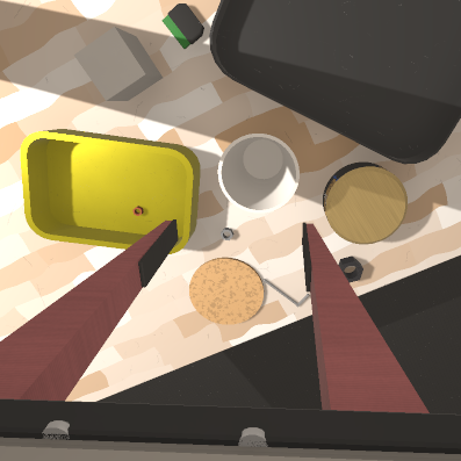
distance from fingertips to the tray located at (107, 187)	27 cm
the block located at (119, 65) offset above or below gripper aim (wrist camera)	Up 8 cm
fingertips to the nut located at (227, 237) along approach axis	20 cm
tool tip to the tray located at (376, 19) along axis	22 cm
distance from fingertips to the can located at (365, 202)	21 cm
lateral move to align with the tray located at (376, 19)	Right 11 cm
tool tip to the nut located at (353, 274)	27 cm
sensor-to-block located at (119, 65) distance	29 cm
